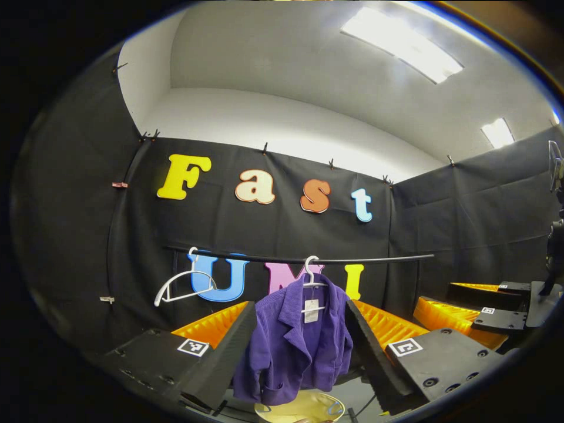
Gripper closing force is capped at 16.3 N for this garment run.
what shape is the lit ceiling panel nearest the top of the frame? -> Long rectangle
Compute the depth of pixel column 311, row 262 in camera coordinates. In cm, please. Use a full sentence. -> The estimated depth of pixel column 311, row 262 from the camera is 51.6 centimeters.
Is the purple jacket seen at column 292, row 343 less than 20 centimeters out from the lens? (Y/N) -> N
Work out which of pixel column 292, row 264 and pixel column 347, row 342 is closer to the camera. Use a full sentence. -> Comparing how far pixel column 292, row 264 and pixel column 347, row 342 are from the camera, the nearer is pixel column 347, row 342.
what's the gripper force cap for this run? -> The closing force cap is 16.3 N.
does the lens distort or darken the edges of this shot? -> Yes, it's a wide fisheye-style view with curved lines and dark corners.
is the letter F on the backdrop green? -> No, it's yellow
Tell me the distance from the viewpoint to the black rail seen at column 372, row 260. In cm, please. Use a full sentence. -> The z-distance from the camera to the black rail seen at column 372, row 260 is 48.1 centimeters.
